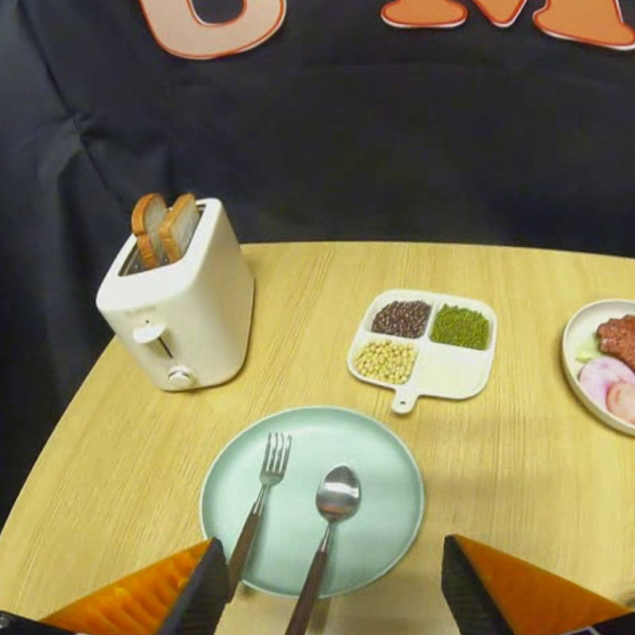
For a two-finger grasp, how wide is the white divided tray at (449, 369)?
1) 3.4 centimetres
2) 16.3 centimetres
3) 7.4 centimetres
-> 2)
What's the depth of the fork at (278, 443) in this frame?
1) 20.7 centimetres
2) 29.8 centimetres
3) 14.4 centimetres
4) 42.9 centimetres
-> 4)
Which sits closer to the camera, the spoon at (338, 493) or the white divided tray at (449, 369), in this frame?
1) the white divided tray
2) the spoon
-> 2)
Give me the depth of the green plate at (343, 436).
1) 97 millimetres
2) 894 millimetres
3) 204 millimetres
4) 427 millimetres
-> 4)
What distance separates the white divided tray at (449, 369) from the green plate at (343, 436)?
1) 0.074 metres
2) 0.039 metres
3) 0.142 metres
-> 3)
